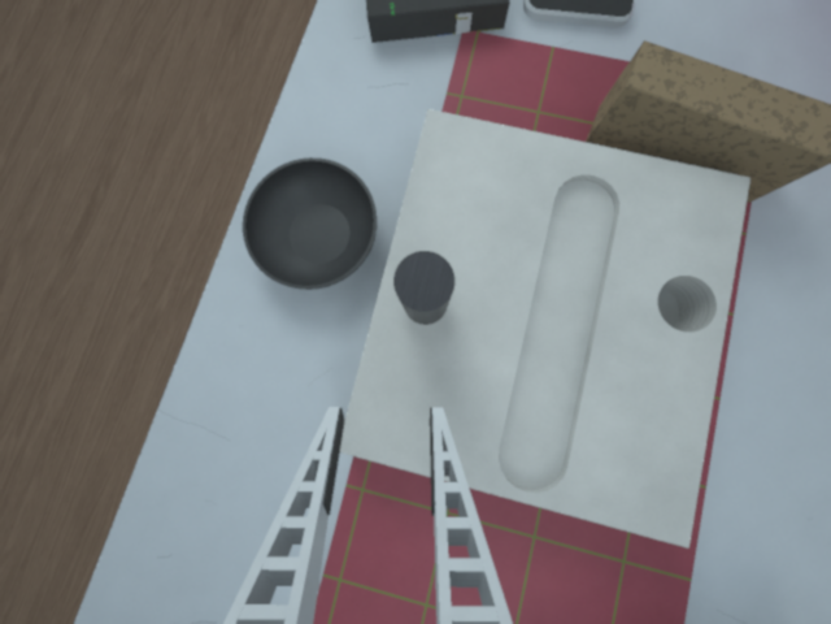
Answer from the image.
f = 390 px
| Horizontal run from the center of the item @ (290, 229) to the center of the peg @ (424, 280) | 8.9 centimeters |
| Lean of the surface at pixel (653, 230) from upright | 90° |
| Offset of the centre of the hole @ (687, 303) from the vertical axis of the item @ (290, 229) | 22.4 centimeters |
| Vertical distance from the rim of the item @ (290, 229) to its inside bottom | 2.2 centimeters |
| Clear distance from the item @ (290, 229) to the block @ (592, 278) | 1.3 centimeters |
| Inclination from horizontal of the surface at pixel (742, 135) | 89° |
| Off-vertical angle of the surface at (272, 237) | 52° |
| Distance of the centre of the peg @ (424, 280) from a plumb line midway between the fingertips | 5.0 centimeters |
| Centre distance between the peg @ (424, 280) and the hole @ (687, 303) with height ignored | 14.5 centimeters |
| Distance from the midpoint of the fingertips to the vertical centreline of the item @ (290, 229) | 11.8 centimeters |
